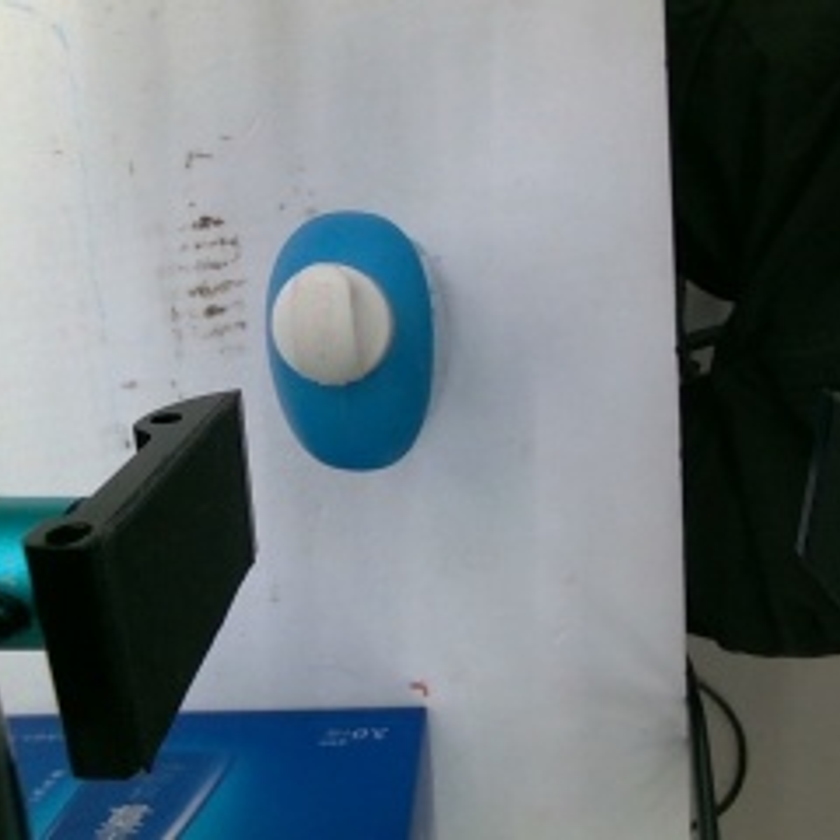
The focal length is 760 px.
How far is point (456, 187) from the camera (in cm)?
39.1
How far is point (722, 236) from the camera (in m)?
0.463
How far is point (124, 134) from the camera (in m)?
0.391
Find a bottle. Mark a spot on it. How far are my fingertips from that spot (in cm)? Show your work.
Where the fingertips would meet: at (527, 470), depth ≈ 11.4 cm
Bottle: at (355, 362), depth ≈ 21.0 cm
Forward = object depth - fingertip depth = 21.0 - 11.4 = 9.6 cm
Right of the fingertips ≈ -3.9 cm
Down from the fingertips ≈ -2.3 cm
Total distance = √(forward² + right² + down²) = √(9.6² + (-3.9)² + (-2.3)²) = 10.6 cm
